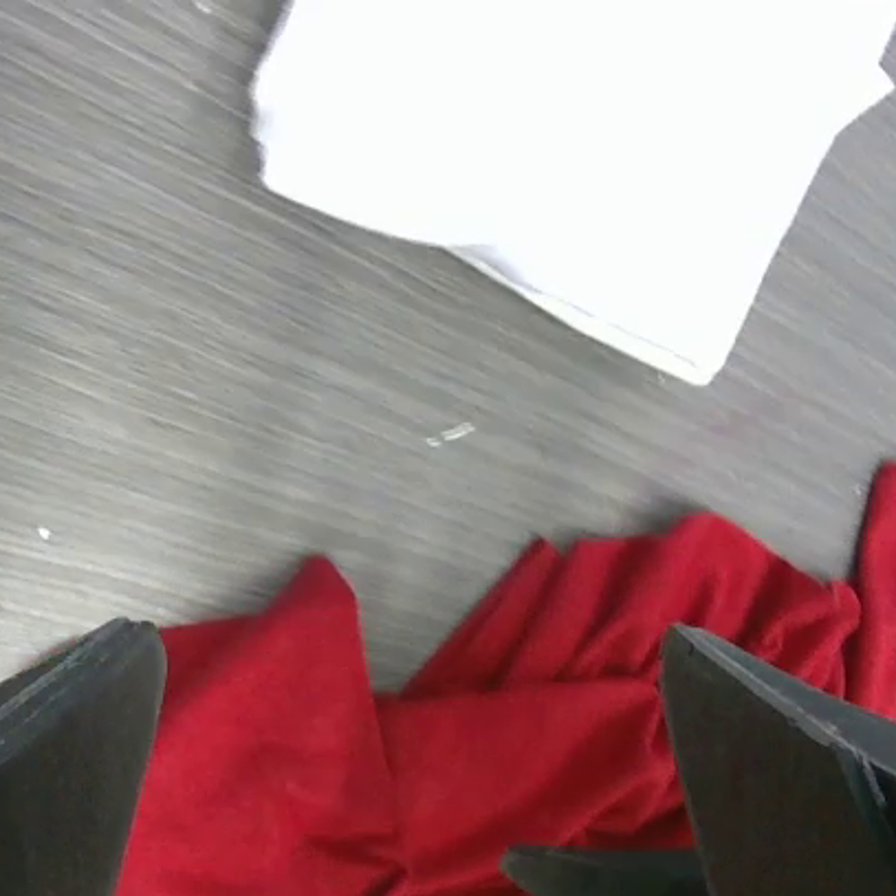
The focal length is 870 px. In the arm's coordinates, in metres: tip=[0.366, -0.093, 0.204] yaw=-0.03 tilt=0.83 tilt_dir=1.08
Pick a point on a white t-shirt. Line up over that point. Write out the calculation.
White t-shirt: at (582, 155)
Spot straight below the gripper: (184, 510)
Gap right in the picture ≈ 0.123 m
Gap up in the picture ≈ 0.123 m
Picture right, in the arm's axes = (cos(yaw), sin(yaw)) = (cos(-0.03), sin(-0.03)) = (1.000, -0.030)
Picture up, in the arm's axes = (-sin(yaw), cos(yaw)) = (0.030, 1.000)
Move = gap right × picture right + gap up × picture up = 0.123 × (1.000, -0.030) + 0.123 × (0.030, 1.000) = (0.127, 0.119) m
New position = tip + move = (0.366, -0.093) + (0.127, 0.119) = (0.493, 0.026) m
Length of the move = √(0.127² + 0.119²) = 0.174 m
Lined up before moving (within 0.02 m)? 0.174 ≥ 0.02, so no
